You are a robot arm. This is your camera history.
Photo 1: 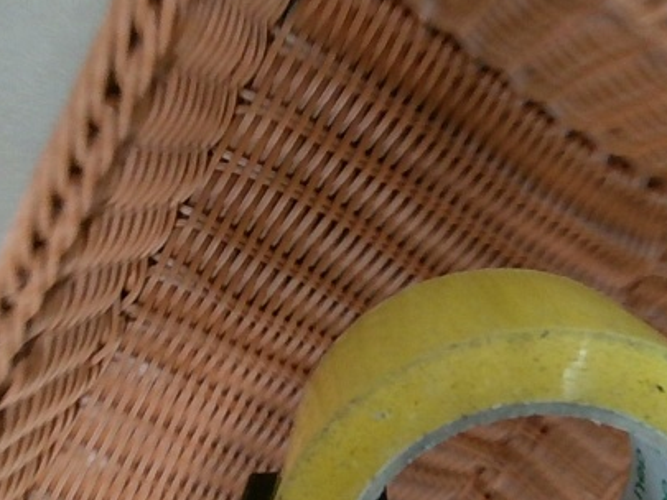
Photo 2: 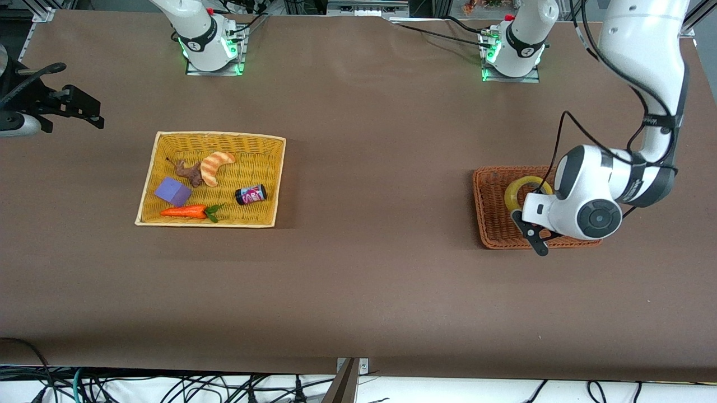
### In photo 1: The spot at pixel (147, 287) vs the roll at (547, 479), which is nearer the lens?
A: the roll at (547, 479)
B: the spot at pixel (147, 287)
B

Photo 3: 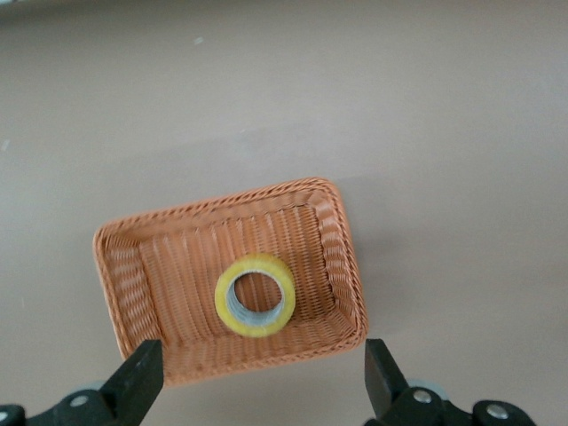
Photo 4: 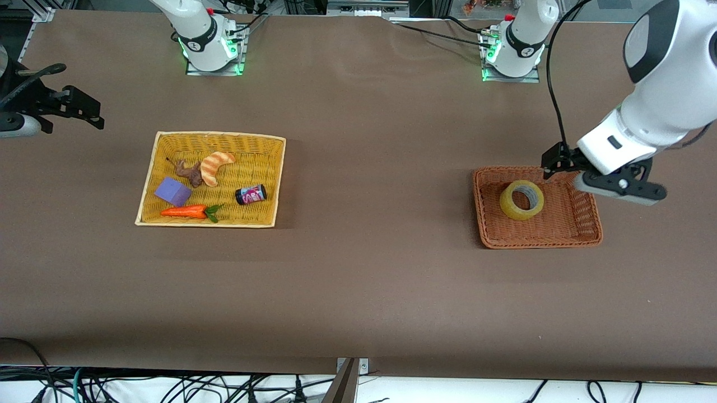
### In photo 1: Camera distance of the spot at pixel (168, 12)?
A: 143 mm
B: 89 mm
A

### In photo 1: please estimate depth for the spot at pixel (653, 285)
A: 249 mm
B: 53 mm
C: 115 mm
A

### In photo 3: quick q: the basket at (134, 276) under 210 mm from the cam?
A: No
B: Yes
A

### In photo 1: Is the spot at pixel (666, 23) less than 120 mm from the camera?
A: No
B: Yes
A

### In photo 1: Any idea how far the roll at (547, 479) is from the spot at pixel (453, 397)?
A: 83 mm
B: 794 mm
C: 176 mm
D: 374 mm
C

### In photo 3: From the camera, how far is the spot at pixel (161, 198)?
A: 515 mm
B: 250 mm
A

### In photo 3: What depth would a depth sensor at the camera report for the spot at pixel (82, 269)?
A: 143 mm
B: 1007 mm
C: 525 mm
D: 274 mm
C

